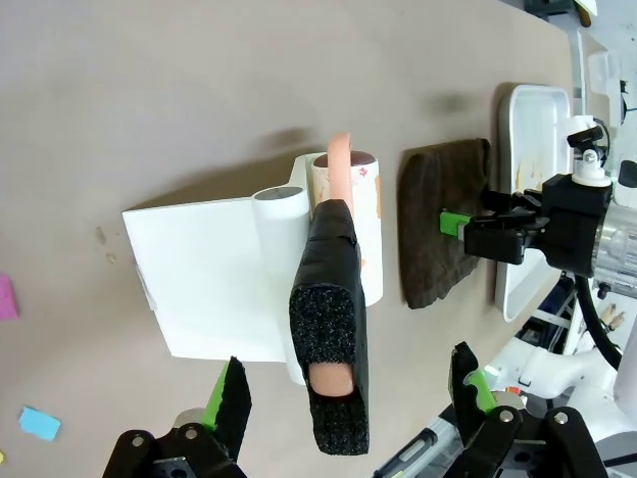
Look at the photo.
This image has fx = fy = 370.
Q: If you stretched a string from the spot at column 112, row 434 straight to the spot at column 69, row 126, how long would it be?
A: That's roughly 8.2 inches.
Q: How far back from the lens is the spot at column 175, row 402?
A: The camera is 9.4 inches from the spot at column 175, row 402.
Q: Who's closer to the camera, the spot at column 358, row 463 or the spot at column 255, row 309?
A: Should be the spot at column 255, row 309.
